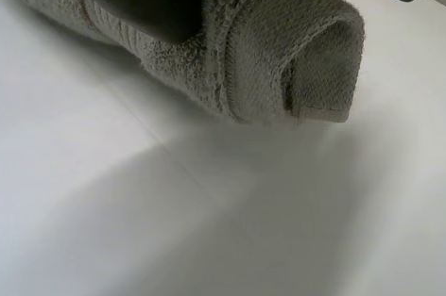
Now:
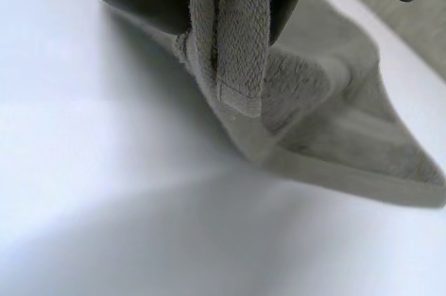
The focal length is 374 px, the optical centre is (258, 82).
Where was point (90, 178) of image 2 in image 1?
[137, 232]
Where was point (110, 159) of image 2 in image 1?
[150, 198]
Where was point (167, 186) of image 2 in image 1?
[229, 204]
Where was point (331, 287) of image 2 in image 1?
[436, 250]
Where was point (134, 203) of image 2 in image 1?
[202, 241]
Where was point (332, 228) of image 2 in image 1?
[407, 184]
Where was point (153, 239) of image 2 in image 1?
[243, 278]
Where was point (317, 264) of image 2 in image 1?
[412, 230]
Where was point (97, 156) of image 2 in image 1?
[133, 199]
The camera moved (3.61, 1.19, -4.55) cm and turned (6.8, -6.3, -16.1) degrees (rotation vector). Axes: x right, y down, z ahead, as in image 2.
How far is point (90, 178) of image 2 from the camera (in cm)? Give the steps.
In image 1: (137, 232)
Lens distortion: small
Without the rotation = (137, 232) rotated by (-6.8, 6.3, 16.1) degrees = (133, 244)
Shift in y = 244 - 178 = 66 px
Pixels from centre = 244 - 82 = 162 px
Depth = (focal length * move down - pixels from centre * move ahead) / shift = (374 * 1.19 - 162 * (-4.55)) / 66 = (445.06 - (-737.1)) / 66 = 1182.16 / 66 = 17.9 cm
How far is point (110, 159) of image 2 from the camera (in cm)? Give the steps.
In image 1: (150, 198)
Lens distortion: small
Without the rotation = (150, 198) rotated by (-6.8, 6.3, 16.1) degrees = (155, 214)
Shift in y = 214 - 159 = 55 px
Pixels from centre = 214 - 82 = 132 px
Depth = (focal length * move down - pixels from centre * move ahead) / shift = (374 * 1.19 - 132 * (-4.55)) / 55 = (445.06 - (-600.6)) / 55 = 1045.66 / 55 = 19.0 cm
